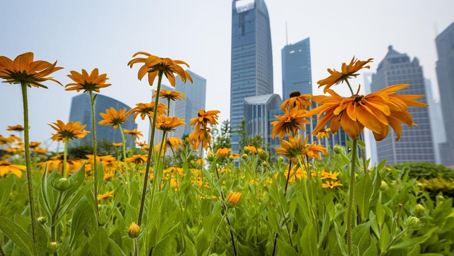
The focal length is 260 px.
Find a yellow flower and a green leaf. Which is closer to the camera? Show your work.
Yellow flower: at (160, 67), depth ≈ 36.5 cm
Green leaf: at (80, 219), depth ≈ 40.6 cm
Compare the depths: 36.5 < 40.6
Closer: yellow flower
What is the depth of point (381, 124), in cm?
31.0
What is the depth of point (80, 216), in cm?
40.6
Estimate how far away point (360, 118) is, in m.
0.303
